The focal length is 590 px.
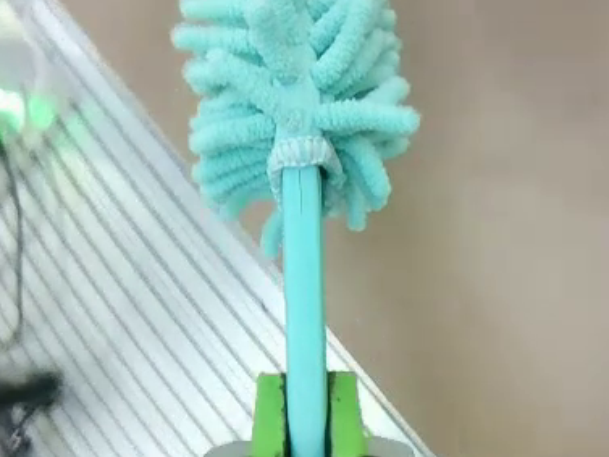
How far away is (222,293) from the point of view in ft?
2.044

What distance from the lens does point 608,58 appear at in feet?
1.283

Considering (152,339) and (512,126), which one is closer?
(512,126)

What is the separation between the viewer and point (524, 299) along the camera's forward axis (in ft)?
1.327

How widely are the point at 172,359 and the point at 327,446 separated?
0.545 meters

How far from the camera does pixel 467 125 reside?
0.421 meters

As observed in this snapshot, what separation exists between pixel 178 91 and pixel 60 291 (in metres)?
0.339

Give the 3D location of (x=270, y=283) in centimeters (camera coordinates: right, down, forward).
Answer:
(-3.5, 5.7, 60.9)

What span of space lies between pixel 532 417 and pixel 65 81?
65.5 cm

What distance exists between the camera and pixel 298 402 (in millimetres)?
124

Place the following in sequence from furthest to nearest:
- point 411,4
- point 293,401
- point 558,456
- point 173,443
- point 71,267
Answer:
point 71,267, point 173,443, point 411,4, point 558,456, point 293,401

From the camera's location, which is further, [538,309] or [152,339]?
[152,339]

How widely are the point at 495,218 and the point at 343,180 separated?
295 mm

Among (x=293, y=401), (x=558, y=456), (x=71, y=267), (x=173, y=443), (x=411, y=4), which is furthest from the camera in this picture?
(x=71, y=267)

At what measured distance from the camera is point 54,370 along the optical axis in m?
0.684

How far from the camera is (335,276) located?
1.462 ft

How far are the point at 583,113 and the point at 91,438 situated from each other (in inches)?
25.44

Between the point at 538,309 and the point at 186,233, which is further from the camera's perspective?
the point at 186,233

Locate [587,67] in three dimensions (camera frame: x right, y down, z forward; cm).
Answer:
(21.5, -12.2, 39.6)

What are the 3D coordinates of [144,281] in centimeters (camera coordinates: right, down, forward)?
(-18.3, 6.1, 65.0)

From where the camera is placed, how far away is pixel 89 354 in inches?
26.32

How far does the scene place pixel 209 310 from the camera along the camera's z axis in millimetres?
626

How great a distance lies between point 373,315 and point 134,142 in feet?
1.247
